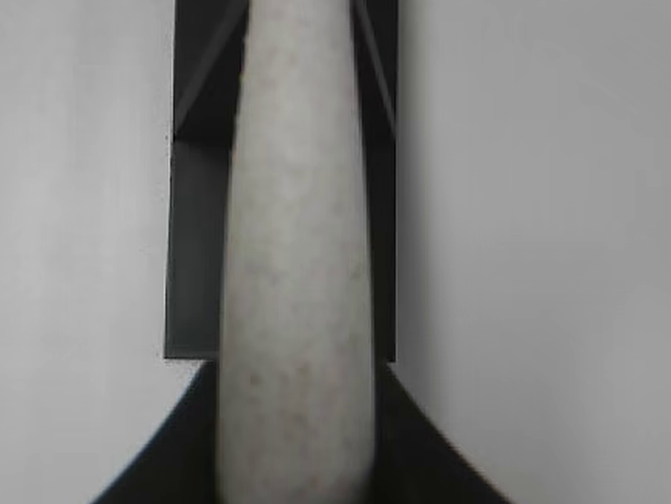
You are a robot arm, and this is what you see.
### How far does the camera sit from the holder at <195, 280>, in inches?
10.1 in

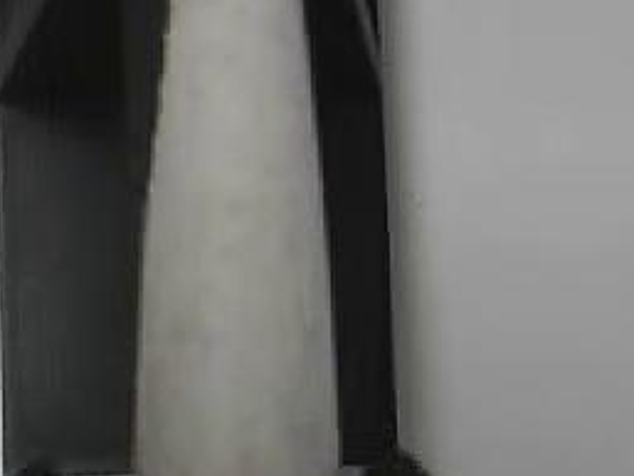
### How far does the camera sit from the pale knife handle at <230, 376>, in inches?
4.0 in

